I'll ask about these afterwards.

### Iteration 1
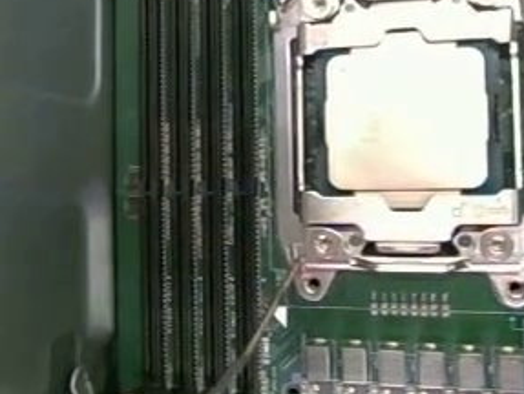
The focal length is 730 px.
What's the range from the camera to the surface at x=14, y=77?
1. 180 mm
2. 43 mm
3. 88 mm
1
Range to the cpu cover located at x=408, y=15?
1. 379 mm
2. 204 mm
2
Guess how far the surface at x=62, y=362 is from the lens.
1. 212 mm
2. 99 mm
1
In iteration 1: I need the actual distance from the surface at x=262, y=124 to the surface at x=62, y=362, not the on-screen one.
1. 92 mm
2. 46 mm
1

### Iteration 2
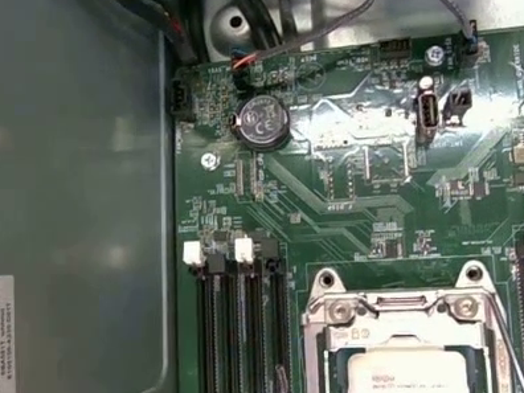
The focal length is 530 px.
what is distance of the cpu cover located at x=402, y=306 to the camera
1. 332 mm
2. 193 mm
2
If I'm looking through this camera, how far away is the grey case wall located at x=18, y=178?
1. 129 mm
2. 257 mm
1

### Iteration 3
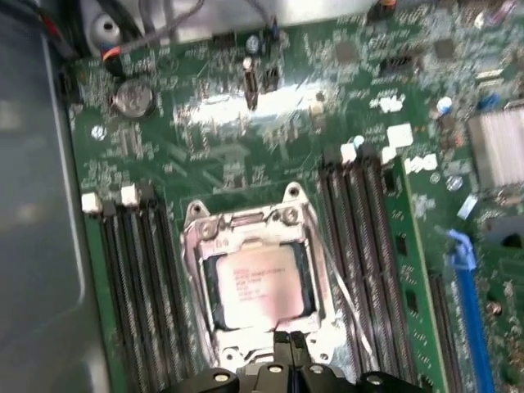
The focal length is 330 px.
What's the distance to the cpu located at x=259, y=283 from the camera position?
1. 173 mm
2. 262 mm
1

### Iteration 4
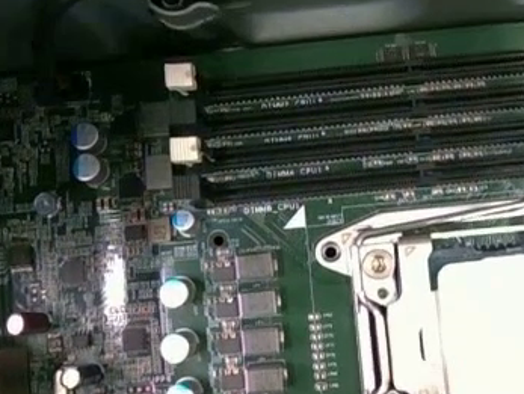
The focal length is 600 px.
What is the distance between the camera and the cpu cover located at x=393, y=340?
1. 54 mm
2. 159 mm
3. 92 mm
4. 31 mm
2
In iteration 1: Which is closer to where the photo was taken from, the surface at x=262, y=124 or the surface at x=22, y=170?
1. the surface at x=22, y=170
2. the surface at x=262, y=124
1
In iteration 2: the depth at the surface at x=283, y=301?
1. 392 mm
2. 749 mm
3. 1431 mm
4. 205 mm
4
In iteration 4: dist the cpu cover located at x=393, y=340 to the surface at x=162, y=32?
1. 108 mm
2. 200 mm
1
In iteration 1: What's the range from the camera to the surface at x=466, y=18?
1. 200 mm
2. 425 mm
1
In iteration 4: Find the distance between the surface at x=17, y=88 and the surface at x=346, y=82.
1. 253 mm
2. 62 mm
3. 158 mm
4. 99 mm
4
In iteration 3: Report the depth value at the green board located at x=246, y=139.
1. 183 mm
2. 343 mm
1
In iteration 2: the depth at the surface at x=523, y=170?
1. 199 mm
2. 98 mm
1
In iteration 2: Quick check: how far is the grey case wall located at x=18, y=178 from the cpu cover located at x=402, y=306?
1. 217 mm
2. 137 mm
2
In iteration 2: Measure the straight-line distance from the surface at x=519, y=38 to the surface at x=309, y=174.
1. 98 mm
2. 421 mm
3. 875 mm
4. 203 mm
1
